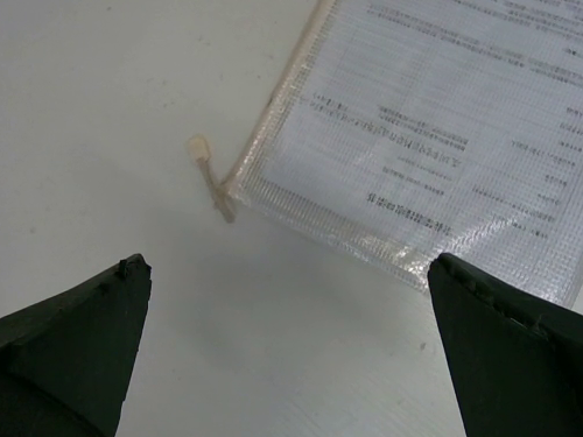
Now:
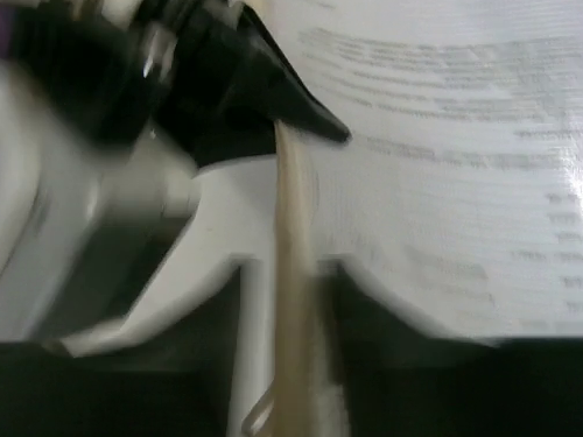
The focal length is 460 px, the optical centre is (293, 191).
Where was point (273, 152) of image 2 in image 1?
moved
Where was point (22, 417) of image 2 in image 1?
on the gripper
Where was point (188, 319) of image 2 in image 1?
on the gripper
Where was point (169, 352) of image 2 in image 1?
on the gripper
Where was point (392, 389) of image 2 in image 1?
on the gripper
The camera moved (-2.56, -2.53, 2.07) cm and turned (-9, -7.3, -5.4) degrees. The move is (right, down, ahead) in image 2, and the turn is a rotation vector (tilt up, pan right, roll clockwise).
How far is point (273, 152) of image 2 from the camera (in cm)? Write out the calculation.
In image 1: it moved, so can't triangulate
Depth by eye: about 18.9 cm
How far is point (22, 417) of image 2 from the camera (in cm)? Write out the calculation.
In image 1: it moves with the camera, so can't triangulate
Depth by eye: about 3.5 cm
